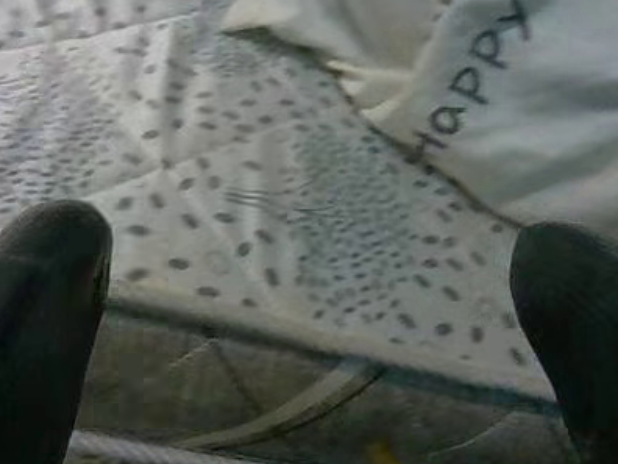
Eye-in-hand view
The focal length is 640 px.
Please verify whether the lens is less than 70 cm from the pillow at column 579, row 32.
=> yes
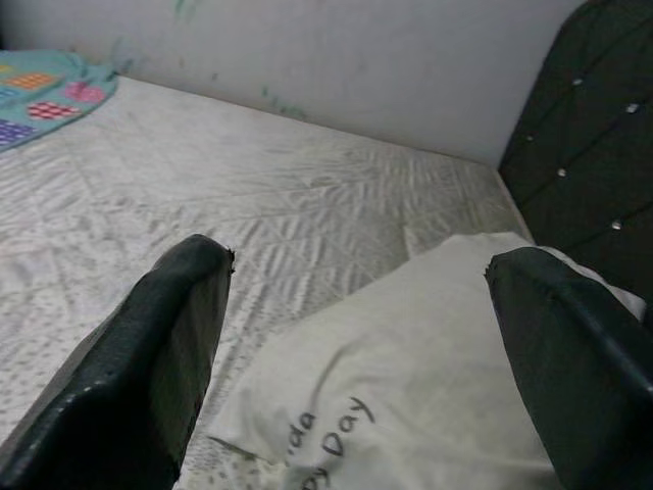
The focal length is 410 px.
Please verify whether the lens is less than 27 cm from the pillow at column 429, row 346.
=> no
